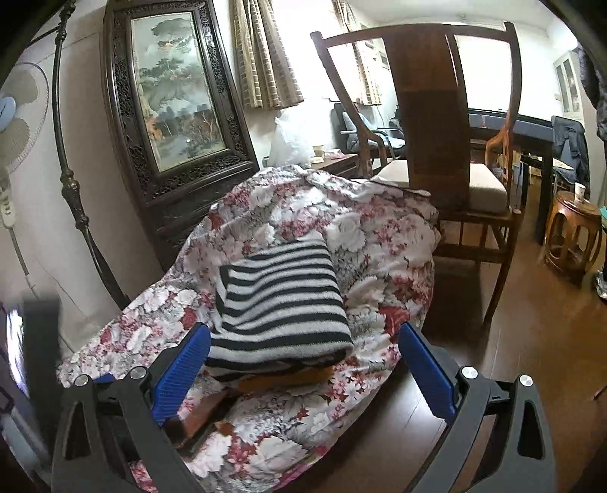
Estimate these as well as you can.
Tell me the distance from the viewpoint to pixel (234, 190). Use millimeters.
Approximately 656 mm.

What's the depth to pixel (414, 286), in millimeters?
Approximately 389 mm.

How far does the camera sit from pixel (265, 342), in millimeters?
Approximately 268 mm.

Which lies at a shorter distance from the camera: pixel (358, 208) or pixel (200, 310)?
Pixel (358, 208).

